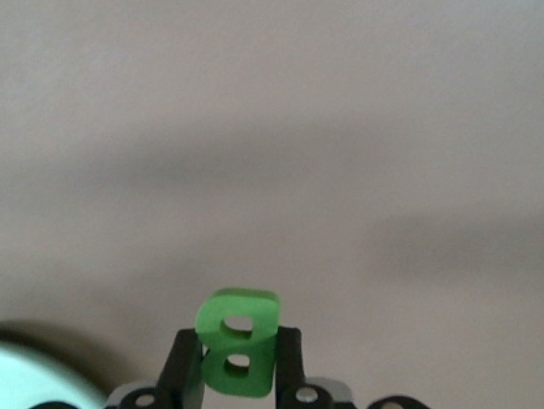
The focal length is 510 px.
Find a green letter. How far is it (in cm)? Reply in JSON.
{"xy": [239, 343], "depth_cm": 14.7}
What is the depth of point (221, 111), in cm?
24.1
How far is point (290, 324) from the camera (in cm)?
26.0
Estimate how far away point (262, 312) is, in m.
0.15
